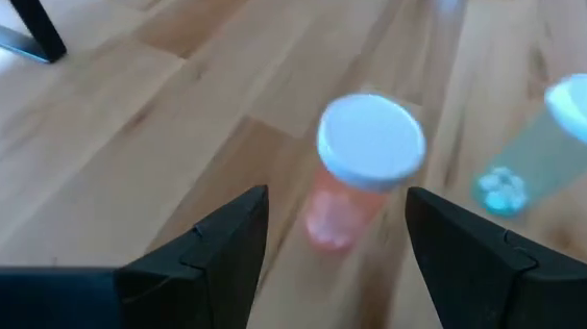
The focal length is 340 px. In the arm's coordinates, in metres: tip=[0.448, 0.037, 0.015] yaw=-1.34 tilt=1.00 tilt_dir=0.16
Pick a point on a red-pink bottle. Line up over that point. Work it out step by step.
Red-pink bottle: pixel (360, 167)
Where the gripper would land: (344, 203)
Gap right in the picture ~ -0.003 m
Gap up in the picture ~ -0.007 m (as if seen from straight overhead; perspective puts the point's pixel above the landing spot)
Picture right, in the arm's axes = (cos(yaw), sin(yaw)) = (cos(-1.34), sin(-1.34)) = (0.229, -0.973)
Picture up, in the arm's axes = (-sin(yaw), cos(yaw)) = (0.973, 0.229)
Move = gap right * picture right + gap up * picture up = -0.003 * (0.229, -0.973) + (-0.007) * (0.973, 0.229) = (-0.007, 0.001) m
New position = tip + move = (0.448, 0.037) + (-0.007, 0.001) = (0.441, 0.038) m
Distance to move = sqrt((-0.007)**2 + 0.001**2) = 0.007 m
Lined up already (within 0.02 m)? 0.007 < 0.02, so yes
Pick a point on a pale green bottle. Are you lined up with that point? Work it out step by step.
Pale green bottle: pixel (561, 142)
Where the gripper would land: (344, 203)
Gap right in the picture ~ 0.067 m
Gap up in the picture ~ 0.014 m
Picture right, in the arm's axes = (cos(yaw), sin(yaw)) = (cos(-1.34), sin(-1.34)) = (0.229, -0.973)
Picture up, in the arm's axes = (-sin(yaw), cos(yaw)) = (0.973, 0.229)
Move = gap right * picture right + gap up * picture up = 0.067 * (0.229, -0.973) + 0.014 * (0.973, 0.229) = (0.029, -0.062) m
New position = tip + move = (0.448, 0.037) + (0.029, -0.062) = (0.477, -0.025) m
Distance to move = sqrt(0.029**2 + (-0.062)**2) = 0.068 m
Lined up (within 0.02 m)? 0.068 >= 0.02, so no
